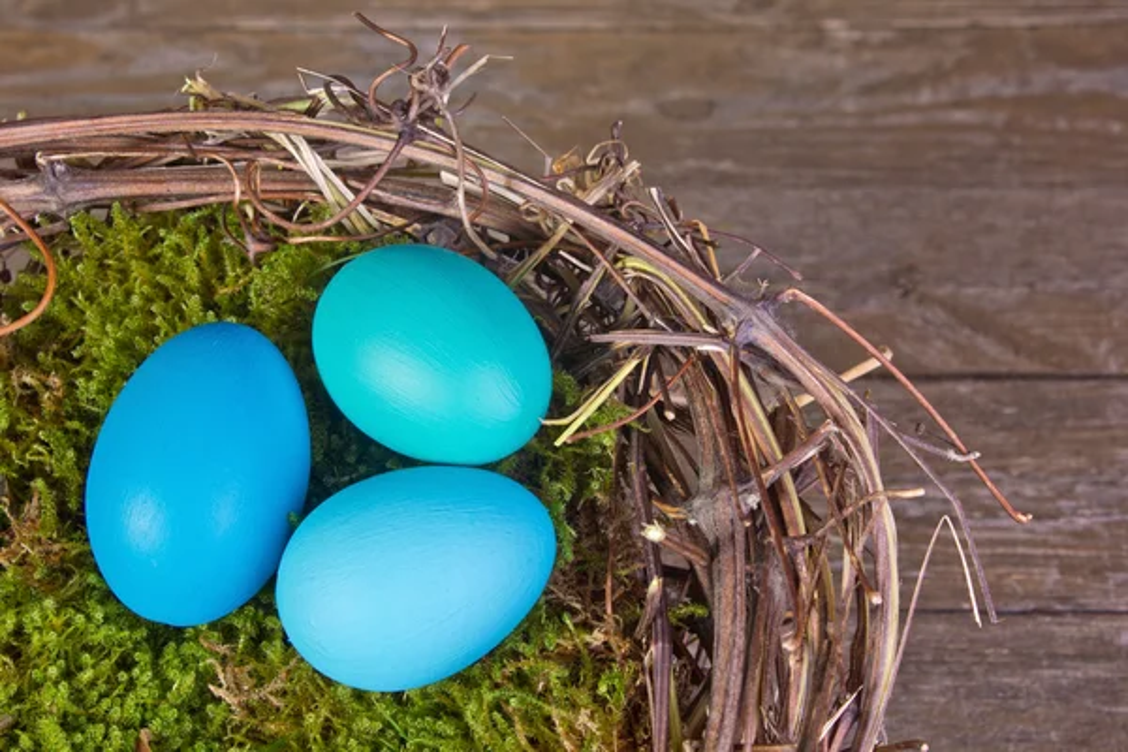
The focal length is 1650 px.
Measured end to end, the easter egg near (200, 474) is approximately 2 inches.
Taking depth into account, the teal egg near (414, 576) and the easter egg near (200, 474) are 2 inches apart.
